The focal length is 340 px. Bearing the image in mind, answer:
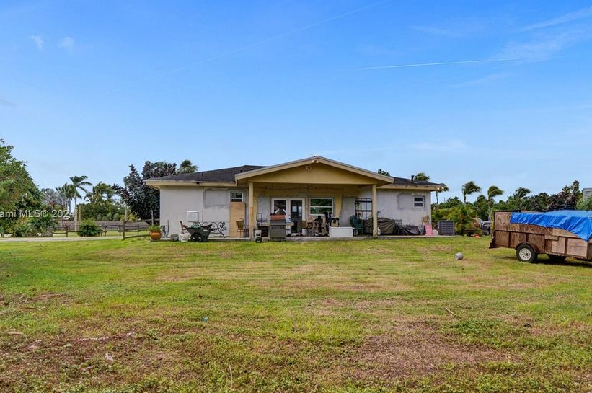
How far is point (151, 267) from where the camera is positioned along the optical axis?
889 cm

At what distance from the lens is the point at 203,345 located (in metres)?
3.35

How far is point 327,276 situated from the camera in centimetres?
761

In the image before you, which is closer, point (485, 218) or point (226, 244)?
point (226, 244)

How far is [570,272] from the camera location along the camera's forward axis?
8.17 meters

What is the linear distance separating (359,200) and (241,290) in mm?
15101

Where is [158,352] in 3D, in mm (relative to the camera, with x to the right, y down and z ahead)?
(-1268, 1456, 3168)

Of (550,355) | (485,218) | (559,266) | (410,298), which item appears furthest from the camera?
(485,218)

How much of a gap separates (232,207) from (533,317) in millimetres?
15997

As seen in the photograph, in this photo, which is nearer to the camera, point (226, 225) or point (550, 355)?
point (550, 355)

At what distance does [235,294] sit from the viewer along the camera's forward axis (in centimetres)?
570

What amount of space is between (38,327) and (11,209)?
5.21 m

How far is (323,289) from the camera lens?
20.2 feet

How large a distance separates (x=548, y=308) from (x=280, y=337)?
3.93 meters

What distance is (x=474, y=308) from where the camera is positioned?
4.76 m

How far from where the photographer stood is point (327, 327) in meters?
3.87

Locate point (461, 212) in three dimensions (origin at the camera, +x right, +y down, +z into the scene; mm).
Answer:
(11283, 1117, 22873)

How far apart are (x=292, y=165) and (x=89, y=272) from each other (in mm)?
10332

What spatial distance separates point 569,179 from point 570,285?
31.3 metres

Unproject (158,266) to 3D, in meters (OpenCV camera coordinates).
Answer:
(-3.62, 1.87, 9.18)

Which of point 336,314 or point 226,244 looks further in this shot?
point 226,244

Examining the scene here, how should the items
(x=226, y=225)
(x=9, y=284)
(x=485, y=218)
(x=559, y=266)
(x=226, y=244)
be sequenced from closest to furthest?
(x=9, y=284)
(x=559, y=266)
(x=226, y=244)
(x=226, y=225)
(x=485, y=218)

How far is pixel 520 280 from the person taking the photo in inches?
277
